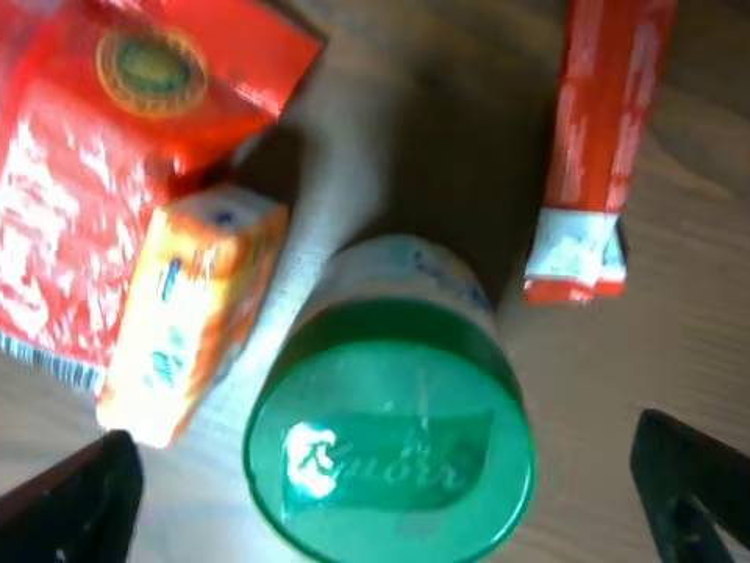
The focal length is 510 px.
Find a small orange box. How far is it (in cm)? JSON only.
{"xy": [191, 313], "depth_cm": 13.9}
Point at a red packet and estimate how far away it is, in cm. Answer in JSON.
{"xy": [64, 172], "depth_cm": 14.5}
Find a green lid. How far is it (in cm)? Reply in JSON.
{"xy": [389, 460], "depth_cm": 10.1}
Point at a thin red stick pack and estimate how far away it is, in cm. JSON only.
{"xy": [597, 141], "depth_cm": 15.3}
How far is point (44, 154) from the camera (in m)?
0.143
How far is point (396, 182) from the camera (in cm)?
17.4
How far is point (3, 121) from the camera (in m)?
0.140
